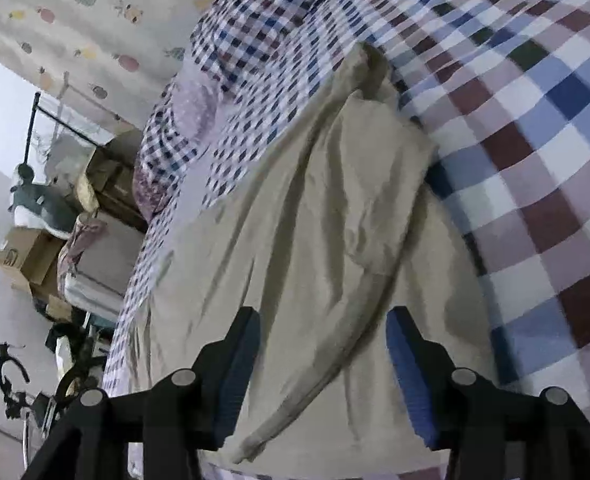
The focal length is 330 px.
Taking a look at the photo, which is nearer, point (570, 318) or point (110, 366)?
point (570, 318)

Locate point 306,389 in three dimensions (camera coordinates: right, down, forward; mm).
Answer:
(5, 83, 169)

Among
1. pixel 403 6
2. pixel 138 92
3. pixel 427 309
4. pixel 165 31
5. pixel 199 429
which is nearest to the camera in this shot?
pixel 199 429

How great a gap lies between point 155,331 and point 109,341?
1.440m

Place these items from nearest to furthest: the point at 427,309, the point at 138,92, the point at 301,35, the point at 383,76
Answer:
the point at 427,309 < the point at 383,76 < the point at 301,35 < the point at 138,92

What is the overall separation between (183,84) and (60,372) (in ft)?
4.759

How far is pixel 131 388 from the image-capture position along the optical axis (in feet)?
1.512

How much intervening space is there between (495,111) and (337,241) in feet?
0.390

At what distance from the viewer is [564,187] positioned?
0.103 m

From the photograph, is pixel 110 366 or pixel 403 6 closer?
pixel 403 6

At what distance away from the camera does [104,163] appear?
1479 mm

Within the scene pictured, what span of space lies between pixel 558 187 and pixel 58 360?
1889 millimetres

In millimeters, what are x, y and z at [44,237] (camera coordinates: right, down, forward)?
(-1417, 2, 1450)

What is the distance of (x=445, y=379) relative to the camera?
7.3 cm

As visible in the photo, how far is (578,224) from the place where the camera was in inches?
3.66

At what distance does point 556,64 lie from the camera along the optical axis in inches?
4.66

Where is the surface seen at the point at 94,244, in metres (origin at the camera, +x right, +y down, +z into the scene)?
(-0.920, 0.026, 1.306)

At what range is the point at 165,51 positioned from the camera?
1.231 m

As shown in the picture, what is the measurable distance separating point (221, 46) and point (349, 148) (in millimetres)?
789

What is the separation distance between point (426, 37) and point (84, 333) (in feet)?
6.488

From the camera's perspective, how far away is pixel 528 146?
0.125m

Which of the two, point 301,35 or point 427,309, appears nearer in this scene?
point 427,309

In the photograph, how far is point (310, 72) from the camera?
45.6cm
